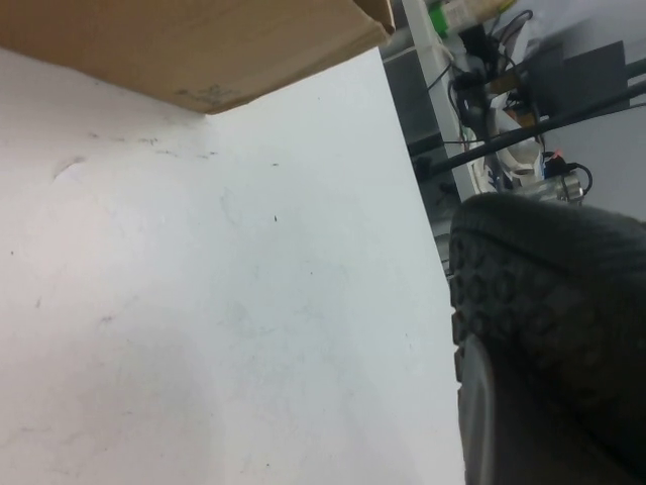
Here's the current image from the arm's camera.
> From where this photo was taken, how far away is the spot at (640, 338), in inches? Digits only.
3.0
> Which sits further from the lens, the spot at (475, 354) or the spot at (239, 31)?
spot at (239, 31)
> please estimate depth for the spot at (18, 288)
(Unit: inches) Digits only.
9.2
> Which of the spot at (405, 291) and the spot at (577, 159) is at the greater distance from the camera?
spot at (577, 159)
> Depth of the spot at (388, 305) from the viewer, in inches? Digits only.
22.9
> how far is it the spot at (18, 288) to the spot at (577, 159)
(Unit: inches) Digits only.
96.0
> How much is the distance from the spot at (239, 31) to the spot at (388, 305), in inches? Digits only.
14.3
